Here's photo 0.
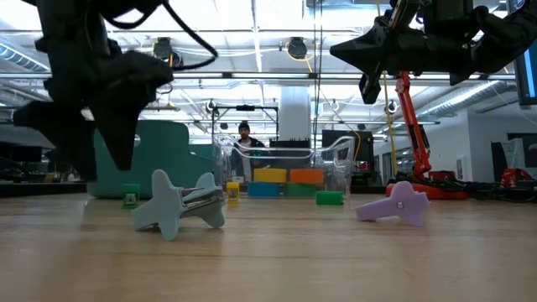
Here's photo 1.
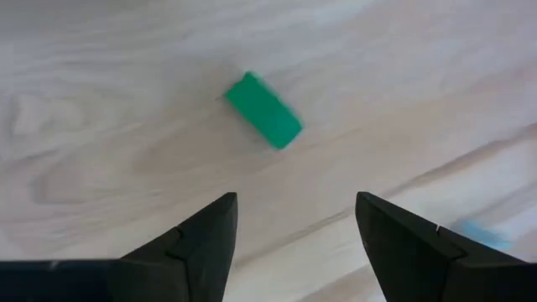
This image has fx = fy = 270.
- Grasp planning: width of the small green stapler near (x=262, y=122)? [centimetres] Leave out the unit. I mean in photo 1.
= 2.1
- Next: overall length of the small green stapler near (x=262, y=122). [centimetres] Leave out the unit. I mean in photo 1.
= 4.2
